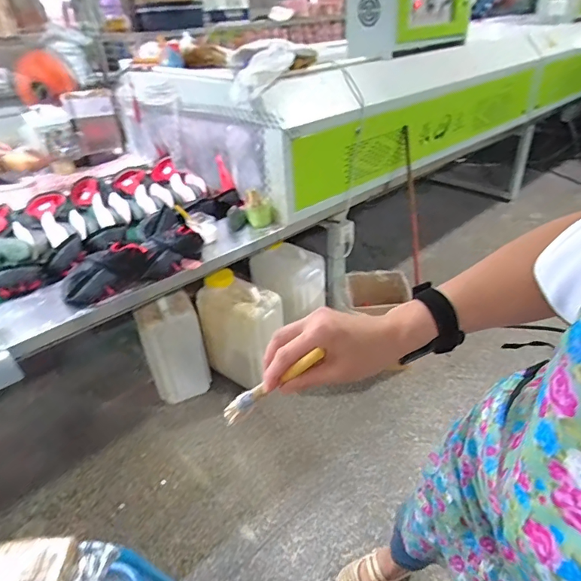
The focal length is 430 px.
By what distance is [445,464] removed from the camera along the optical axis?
2.176 feet

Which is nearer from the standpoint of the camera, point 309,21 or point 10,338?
point 10,338

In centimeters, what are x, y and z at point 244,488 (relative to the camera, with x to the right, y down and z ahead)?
(-15.3, 66.7, 145.8)

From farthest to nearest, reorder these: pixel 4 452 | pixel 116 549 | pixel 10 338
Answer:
pixel 4 452 → pixel 10 338 → pixel 116 549

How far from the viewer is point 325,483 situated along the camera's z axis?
146.0cm

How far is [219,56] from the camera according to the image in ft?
6.171

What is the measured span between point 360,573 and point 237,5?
259.8 centimetres

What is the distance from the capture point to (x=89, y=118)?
2.120 m

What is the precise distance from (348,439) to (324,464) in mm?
135

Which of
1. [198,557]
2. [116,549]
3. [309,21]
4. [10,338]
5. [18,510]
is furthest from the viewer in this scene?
[309,21]

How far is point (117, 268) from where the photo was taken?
1214mm

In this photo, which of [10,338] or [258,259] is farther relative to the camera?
[258,259]

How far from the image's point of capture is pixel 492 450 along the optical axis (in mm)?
506

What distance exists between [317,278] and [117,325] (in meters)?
1.013

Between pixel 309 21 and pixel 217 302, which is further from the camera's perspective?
pixel 309 21

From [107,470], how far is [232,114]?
4.355 feet

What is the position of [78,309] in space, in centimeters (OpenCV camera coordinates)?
(-59.3, 5.4, 121.4)

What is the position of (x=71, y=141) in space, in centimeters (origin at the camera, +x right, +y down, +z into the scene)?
(-103.7, -70.9, 205.7)

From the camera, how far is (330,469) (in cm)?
154.4

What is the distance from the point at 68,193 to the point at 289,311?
42.81 inches

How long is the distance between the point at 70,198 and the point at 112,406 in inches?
35.76

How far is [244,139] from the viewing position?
60.40 inches

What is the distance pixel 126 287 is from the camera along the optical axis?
4.093ft
